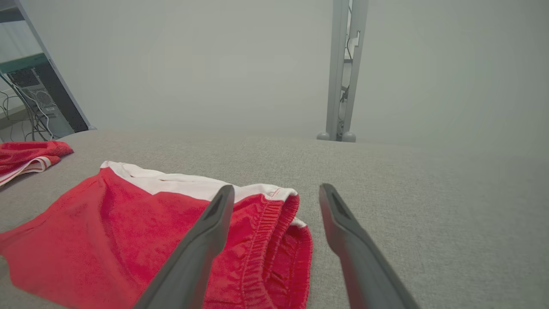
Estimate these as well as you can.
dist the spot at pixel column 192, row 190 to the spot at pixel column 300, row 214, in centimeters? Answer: It's about 12.5 cm.
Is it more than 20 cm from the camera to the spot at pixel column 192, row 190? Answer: yes
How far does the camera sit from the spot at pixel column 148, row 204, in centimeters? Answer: Estimated at 22.8 cm.
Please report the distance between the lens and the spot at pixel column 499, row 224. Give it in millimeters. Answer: Roughly 196 mm from the viewpoint.
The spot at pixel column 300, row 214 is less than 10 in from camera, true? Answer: yes
